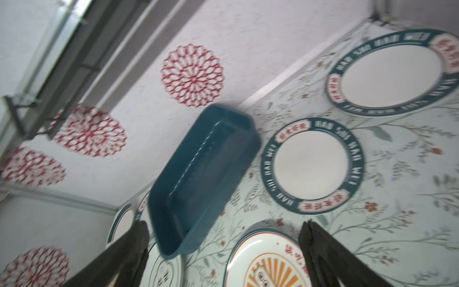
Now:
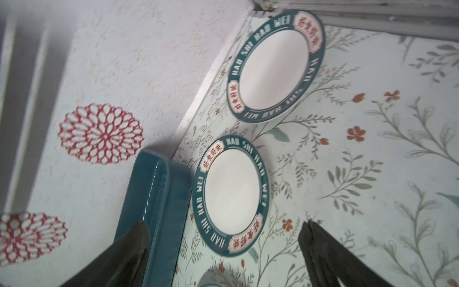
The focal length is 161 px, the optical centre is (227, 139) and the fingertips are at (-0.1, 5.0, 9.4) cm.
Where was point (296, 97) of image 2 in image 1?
[417, 105]
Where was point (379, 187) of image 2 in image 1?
out of view
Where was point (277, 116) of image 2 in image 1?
[386, 116]
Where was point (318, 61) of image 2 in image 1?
[456, 81]
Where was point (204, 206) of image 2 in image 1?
[272, 169]
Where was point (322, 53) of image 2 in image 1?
out of view
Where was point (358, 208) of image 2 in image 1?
out of view
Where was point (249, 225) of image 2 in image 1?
[327, 196]
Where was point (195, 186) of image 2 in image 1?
[264, 151]
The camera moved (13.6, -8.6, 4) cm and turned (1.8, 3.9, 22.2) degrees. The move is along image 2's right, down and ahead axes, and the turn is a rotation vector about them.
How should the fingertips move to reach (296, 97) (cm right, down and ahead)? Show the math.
In image 1: (417, 105)
Lens distortion: small
Corrected for the turn = (417, 105) rotated by (-1.8, -3.9, -22.2) degrees = (368, 51)
Parallax in x = 368 − 296 = 72 px
Pixels from centre = 368 − 227 = 141 px
Depth = (focal length × move right − pixels from centre × move ahead) ÷ parallax = (161 × 13.6 − 141 × 4) ÷ 72 = (2189.6 − 564) ÷ 72 = 1625.6 ÷ 72 = 22.6 cm
Right of the camera ≈ 9.6 cm
Down from the camera ≈ -5.6 cm
From the fingertips = (right, down, depth) − fingertips = (9.6, -5.6, 22.6) − (-0.1, 5.0, 9.4) = (9.7, -10.6, 13.2) cm
Would closing now pinch that exact spot? no
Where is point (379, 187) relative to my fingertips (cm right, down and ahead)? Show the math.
In image 1: out of view, so can't triangulate
Depth ≈ 15.2 cm
Right of the camera ≈ 14.4 cm
Down from the camera ≈ 4.2 cm
From the fingertips = (right, down, depth) − fingertips = (14.4, 4.2, 15.2) − (-0.1, 5.0, 9.4) = (14.5, -0.8, 5.8) cm
Would closing now pinch that exact spot? no
